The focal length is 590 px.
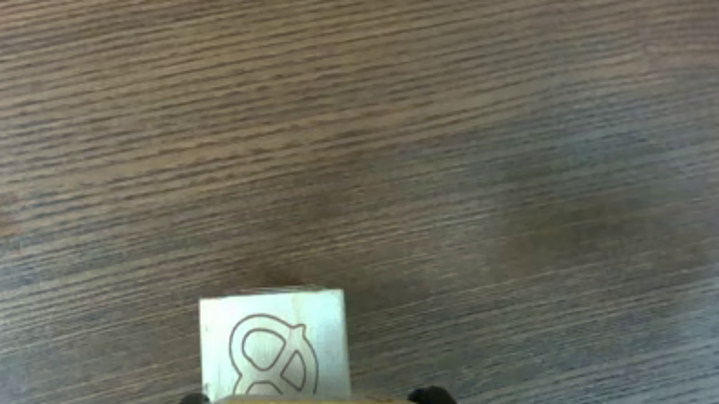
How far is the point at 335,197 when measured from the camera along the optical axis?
185mm

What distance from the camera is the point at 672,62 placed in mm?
216

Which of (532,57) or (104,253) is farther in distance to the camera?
(532,57)

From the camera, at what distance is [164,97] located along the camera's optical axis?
0.176 metres

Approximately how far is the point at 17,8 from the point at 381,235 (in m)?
0.130

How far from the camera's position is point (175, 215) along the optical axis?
17.4 cm

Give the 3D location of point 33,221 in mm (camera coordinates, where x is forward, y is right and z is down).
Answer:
(165, -95, 6)

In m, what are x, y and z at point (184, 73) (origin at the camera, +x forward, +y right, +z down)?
(0.178, -0.054, -0.039)

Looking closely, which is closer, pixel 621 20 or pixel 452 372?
pixel 452 372

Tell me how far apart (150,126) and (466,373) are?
125mm

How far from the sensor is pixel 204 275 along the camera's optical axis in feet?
0.570

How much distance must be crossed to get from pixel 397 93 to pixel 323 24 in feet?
0.107

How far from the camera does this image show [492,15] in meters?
0.203

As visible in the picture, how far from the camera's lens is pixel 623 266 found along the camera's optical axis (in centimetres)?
20.4

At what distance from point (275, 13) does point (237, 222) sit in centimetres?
6.7

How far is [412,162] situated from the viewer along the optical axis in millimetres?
191

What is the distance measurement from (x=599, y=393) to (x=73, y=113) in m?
0.188

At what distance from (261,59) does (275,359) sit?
102 mm

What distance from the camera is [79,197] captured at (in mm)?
168

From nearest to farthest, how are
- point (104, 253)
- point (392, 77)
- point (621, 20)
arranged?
1. point (104, 253)
2. point (392, 77)
3. point (621, 20)

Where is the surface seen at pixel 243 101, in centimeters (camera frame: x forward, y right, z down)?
(18.1, -3.6, -3.1)

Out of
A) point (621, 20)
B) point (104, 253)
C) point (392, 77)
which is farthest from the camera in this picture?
point (621, 20)

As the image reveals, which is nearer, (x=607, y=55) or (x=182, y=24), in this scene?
(x=182, y=24)
